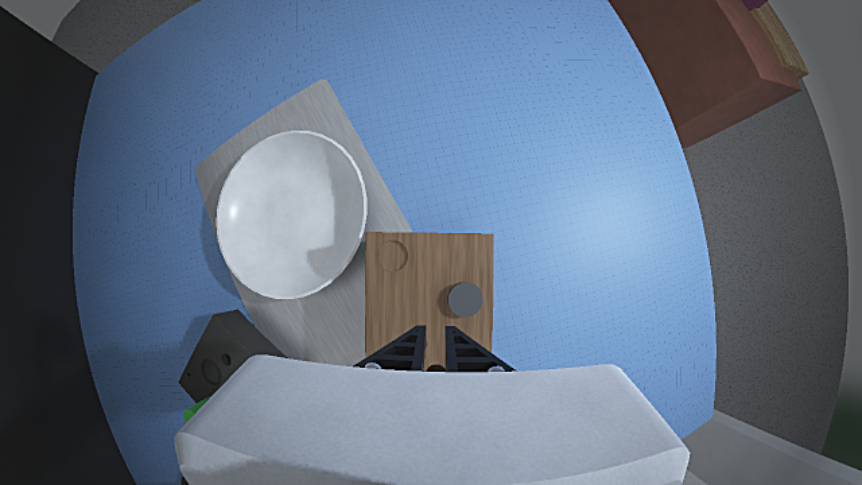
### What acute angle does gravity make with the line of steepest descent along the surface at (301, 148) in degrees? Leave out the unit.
46

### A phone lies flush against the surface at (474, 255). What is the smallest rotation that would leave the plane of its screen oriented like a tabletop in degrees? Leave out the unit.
0

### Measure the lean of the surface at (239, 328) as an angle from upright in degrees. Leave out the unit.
0

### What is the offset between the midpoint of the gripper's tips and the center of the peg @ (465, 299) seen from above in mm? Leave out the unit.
28

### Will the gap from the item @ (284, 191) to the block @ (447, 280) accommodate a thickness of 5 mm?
Yep

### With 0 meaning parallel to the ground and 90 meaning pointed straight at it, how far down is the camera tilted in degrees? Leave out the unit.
85

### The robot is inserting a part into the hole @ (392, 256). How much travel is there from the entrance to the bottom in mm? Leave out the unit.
3

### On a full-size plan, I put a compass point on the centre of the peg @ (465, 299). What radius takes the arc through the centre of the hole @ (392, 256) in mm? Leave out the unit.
70

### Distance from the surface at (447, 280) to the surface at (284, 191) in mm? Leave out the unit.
214

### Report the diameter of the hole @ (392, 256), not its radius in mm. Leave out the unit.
27

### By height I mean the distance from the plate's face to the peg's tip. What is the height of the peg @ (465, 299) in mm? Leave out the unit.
8

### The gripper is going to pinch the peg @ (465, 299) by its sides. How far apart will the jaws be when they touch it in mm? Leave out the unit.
29

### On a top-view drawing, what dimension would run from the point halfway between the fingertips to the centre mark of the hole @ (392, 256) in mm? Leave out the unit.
50

